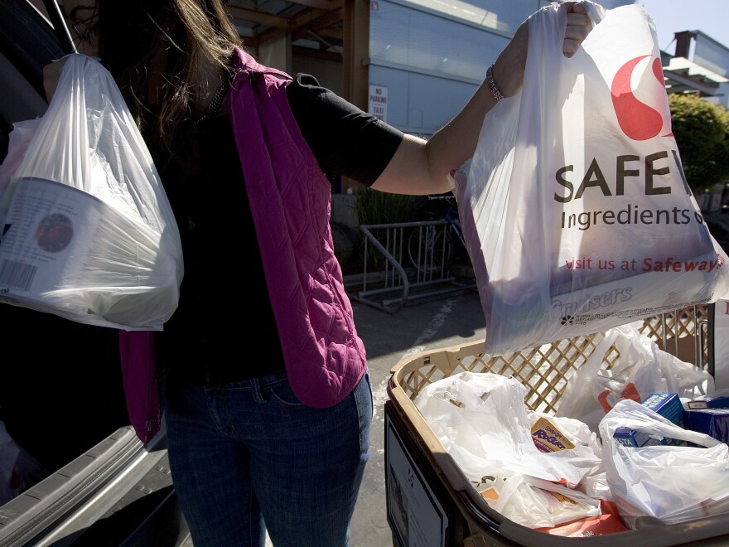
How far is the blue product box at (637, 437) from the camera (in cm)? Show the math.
Edge pixels: (615, 430), (661, 443)
Actual span ~ 10.6 cm
Span in the image = sqrt((661 - 615)**2 + (443 - 430)**2) = 48 px
Focal length ~ 490 px
Depth = focal length * actual span / span in the image = 490 * 10.6 / 48 = 108.2 cm
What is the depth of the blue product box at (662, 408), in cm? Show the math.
Edge pixels: (643, 400), (682, 424)
Actual span ~ 11.8 cm
Span in the image = sqrt((682 - 643)**2 + (424 - 400)**2) = 46 px
Depth = focal length * actual span / span in the image = 490 * 11.8 / 46 = 125.7 cm
